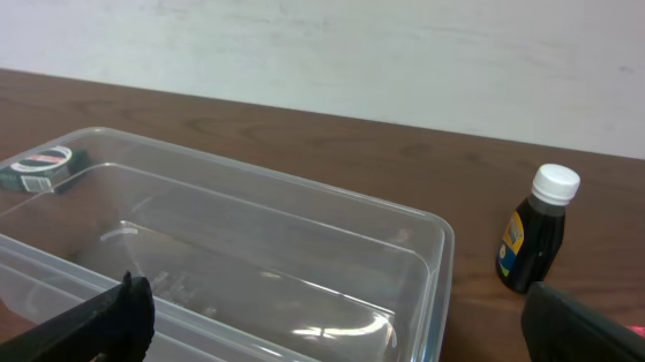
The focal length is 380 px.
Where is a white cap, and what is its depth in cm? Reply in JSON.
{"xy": [556, 180], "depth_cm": 27.6}
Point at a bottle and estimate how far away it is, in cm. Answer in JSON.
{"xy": [533, 232], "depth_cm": 29.4}
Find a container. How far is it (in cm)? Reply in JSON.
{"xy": [295, 268], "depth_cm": 31.2}
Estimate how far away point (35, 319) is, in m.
0.259
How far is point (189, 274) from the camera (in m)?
0.312
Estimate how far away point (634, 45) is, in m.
0.484
